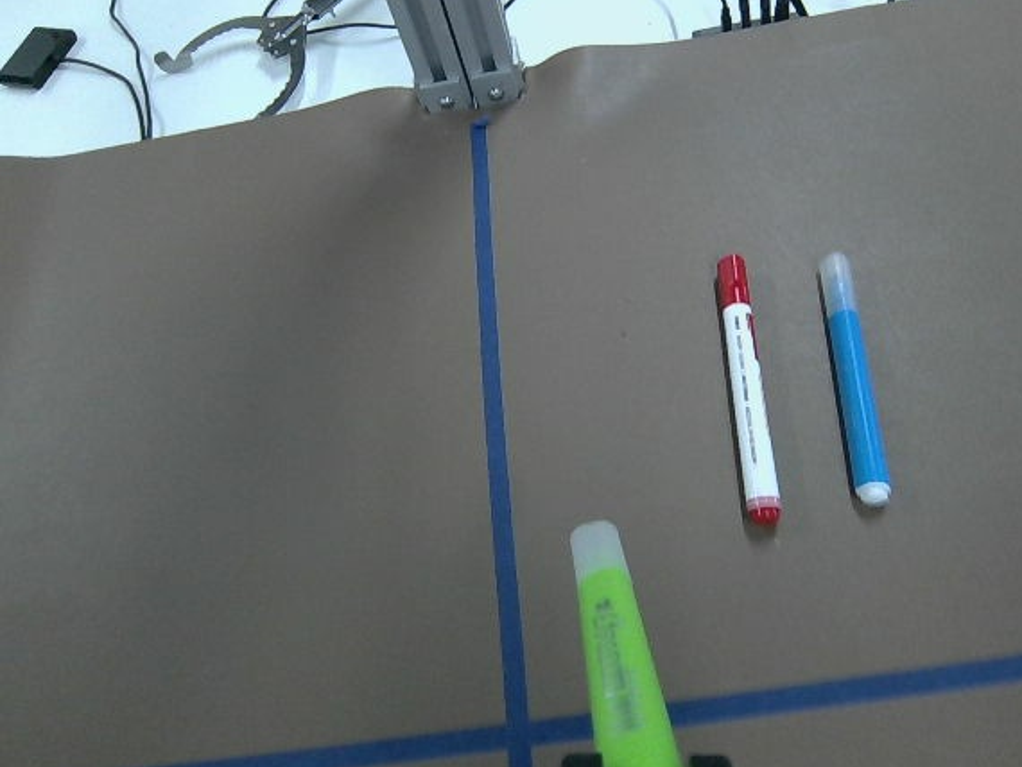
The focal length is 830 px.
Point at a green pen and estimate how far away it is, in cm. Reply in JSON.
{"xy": [635, 744], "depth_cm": 16.7}
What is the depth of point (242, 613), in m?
0.401
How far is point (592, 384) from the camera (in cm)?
43.6
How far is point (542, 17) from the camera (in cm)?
74.2
